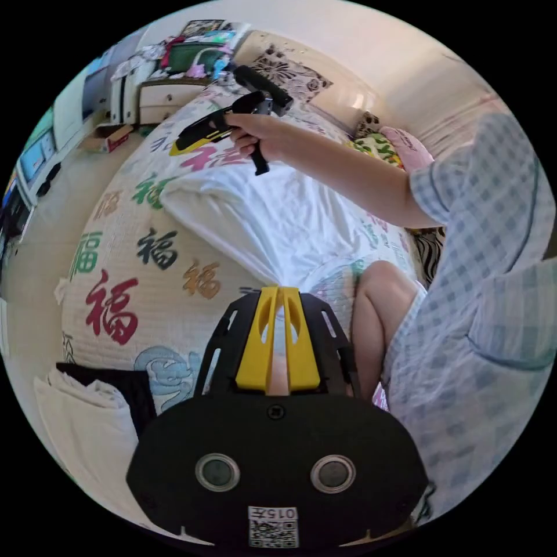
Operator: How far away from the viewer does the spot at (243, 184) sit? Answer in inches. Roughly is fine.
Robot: The spot at (243, 184) sits about 14 in away.
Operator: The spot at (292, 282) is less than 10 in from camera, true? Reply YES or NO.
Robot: NO.
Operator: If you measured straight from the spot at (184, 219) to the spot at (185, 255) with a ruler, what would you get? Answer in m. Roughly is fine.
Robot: I'd say 0.08 m.
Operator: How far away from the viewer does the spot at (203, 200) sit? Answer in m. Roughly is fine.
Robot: Maybe 0.31 m.
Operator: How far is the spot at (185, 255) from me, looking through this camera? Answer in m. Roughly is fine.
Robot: 0.27 m.
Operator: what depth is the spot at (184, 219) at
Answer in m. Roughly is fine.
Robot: 0.28 m or so.
